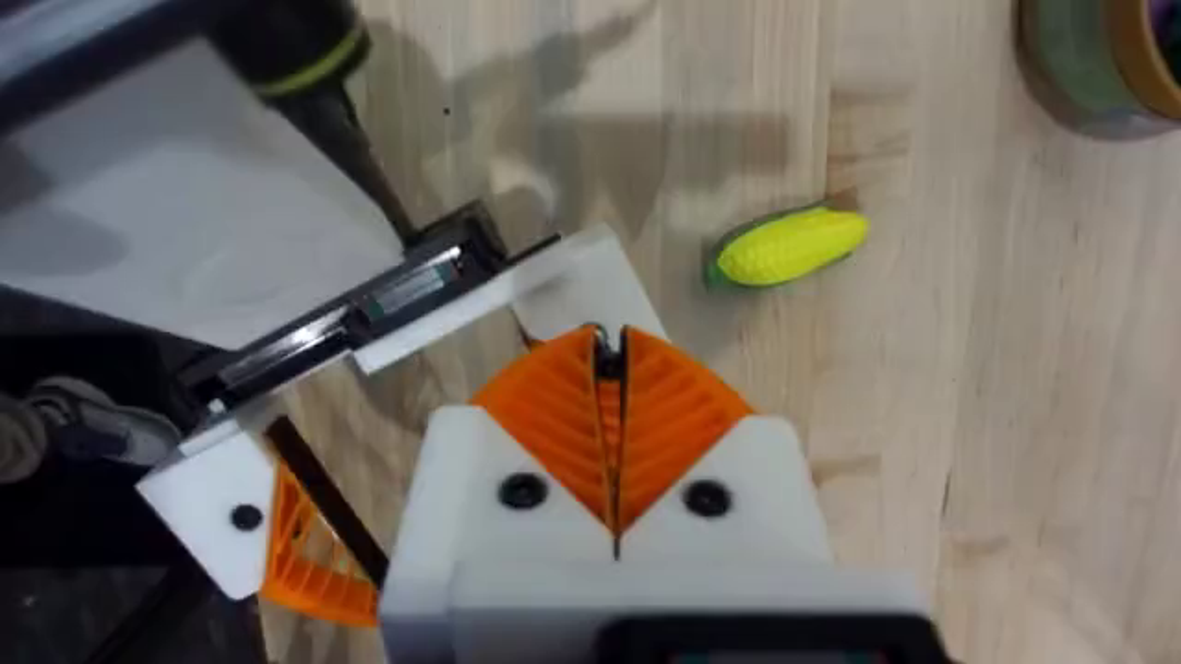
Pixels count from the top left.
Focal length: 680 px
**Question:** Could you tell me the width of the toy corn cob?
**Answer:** ~3.8cm

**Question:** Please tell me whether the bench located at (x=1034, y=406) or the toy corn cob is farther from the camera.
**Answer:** the bench

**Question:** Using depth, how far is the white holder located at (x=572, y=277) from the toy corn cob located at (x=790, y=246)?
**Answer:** ~18.7cm

